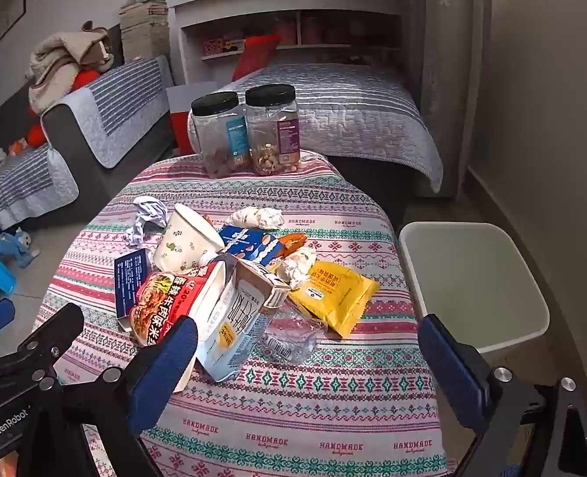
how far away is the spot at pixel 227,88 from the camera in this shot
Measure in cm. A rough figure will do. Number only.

63

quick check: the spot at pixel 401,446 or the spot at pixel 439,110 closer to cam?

spot at pixel 401,446

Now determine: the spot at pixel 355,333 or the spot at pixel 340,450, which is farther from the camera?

spot at pixel 355,333

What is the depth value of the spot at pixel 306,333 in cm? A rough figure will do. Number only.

26

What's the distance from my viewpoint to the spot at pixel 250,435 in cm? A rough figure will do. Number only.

21

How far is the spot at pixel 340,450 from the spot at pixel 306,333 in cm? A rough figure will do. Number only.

13

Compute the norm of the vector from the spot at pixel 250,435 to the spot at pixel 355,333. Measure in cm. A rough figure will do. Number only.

16

